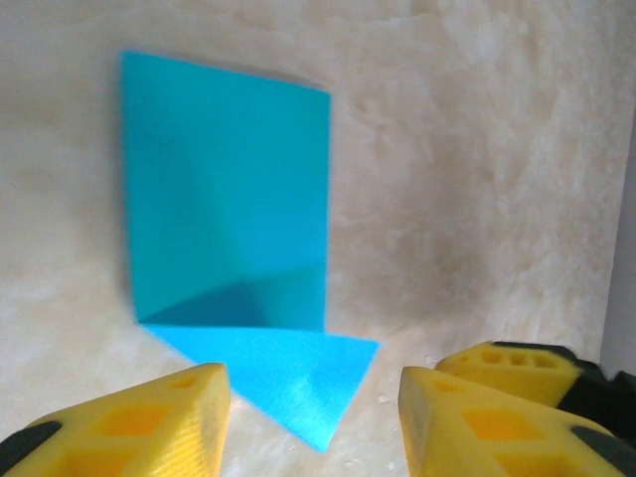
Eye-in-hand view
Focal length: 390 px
Taking depth into account, what's the distance between the point at [498, 313] and the point at [554, 95]?
Answer: about 21.9 centimetres
If you stretched a string from the teal paper at pixel [230, 199] straight to the point at [240, 120], how long would it be?
Answer: about 3.5 centimetres
How much distance separates the camera from the point at [144, 419]?
Answer: about 7.1 centimetres
Depth comparison between the teal paper at pixel [230, 199] and the point at [107, 133]: which is farther?
Answer: the teal paper at pixel [230, 199]
how far is the point at [144, 419] from the point at [290, 44] in real life
Answer: about 17.2 centimetres
the point at [416, 334] vs the point at [554, 95], which is further away
Answer: the point at [554, 95]
How far does the point at [240, 120] lie from the point of view of this shot?
Answer: about 17.1 centimetres
How far off is the point at [498, 313] from whoever took this picture?
Answer: about 34.8 centimetres
